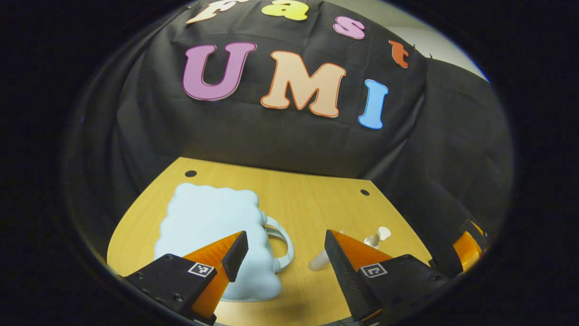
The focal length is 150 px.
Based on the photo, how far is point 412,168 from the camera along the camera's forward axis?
62.9 cm

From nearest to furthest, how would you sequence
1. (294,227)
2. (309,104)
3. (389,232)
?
(389,232) < (294,227) < (309,104)

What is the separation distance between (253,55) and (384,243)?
0.908m

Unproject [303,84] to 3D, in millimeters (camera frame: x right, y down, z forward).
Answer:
(57, -347, 519)

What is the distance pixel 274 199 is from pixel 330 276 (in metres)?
0.341

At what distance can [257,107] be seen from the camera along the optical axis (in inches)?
21.85

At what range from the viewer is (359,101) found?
599 millimetres

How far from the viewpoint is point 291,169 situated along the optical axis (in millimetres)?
716

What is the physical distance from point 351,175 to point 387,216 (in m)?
0.321

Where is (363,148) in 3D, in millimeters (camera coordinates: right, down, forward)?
(372, -88, 699)

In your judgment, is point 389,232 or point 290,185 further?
point 290,185

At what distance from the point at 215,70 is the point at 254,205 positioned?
0.557 m

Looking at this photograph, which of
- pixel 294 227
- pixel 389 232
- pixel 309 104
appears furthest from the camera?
pixel 309 104

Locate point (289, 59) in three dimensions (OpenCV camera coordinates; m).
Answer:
(0.002, -0.450, 0.455)

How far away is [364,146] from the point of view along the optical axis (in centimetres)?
69.5

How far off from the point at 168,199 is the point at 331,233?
516 mm

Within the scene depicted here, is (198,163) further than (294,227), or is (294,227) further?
(198,163)

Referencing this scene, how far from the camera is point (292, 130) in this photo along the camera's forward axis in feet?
2.062

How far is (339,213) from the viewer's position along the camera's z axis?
0.507 m

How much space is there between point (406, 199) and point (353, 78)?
788 mm

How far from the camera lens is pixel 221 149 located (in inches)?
24.83

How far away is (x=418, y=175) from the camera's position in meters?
0.613
